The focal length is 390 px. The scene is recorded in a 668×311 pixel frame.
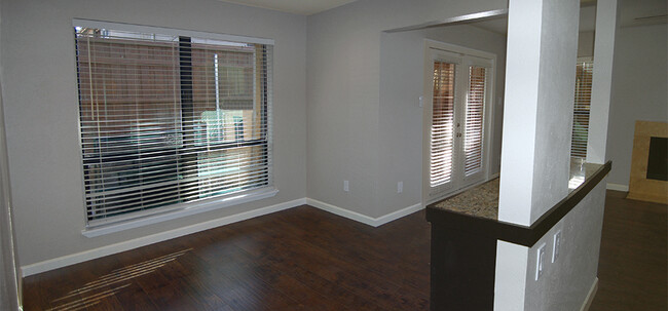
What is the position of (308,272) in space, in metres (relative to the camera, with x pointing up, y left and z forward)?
(-0.94, 0.20, 3.15)

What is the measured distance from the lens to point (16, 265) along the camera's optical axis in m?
2.66

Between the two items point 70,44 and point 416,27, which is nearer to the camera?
point 70,44

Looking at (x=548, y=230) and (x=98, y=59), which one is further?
(x=98, y=59)

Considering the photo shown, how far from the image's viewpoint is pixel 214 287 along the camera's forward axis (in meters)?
2.90

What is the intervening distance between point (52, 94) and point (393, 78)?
10.0 ft

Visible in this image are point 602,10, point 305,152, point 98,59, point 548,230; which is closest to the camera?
point 548,230

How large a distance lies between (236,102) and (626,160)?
552cm

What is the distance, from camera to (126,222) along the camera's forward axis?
11.6 ft

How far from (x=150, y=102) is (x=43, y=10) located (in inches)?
39.8

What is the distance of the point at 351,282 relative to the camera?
9.80 feet

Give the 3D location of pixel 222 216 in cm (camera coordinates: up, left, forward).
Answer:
(-66, 121, 426)

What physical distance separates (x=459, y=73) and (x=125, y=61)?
3.98m

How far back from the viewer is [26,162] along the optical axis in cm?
299

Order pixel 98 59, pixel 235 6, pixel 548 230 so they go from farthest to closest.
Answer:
pixel 235 6
pixel 98 59
pixel 548 230

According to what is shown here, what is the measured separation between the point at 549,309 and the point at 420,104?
3141 millimetres

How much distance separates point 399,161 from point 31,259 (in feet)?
11.4

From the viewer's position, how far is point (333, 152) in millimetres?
4609

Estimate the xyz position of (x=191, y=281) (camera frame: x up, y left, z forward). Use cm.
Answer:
(-96, 108, 299)

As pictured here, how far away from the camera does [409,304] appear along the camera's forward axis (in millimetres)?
2674

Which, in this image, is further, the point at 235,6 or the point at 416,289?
the point at 235,6

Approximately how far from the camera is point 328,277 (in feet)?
10.1

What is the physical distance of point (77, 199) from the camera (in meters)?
3.28
